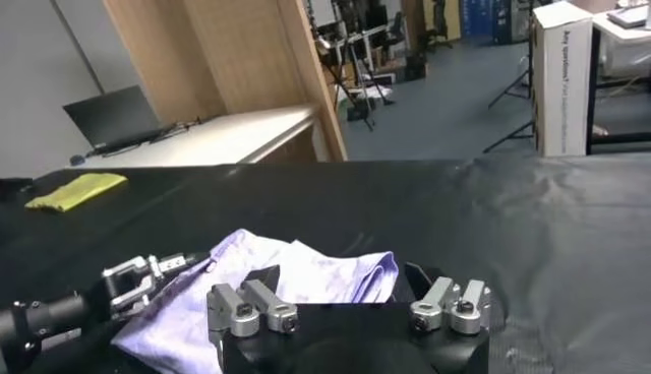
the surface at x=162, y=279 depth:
35.3 cm.
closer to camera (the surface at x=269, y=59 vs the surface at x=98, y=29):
The surface at x=269, y=59.
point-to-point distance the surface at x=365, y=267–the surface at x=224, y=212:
40.5 cm.
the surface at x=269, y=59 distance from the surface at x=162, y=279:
148.8 cm.
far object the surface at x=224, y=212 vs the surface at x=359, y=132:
The surface at x=359, y=132.
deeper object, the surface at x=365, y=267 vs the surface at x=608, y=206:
The surface at x=608, y=206.
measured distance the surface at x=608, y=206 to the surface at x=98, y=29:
399.7 cm.
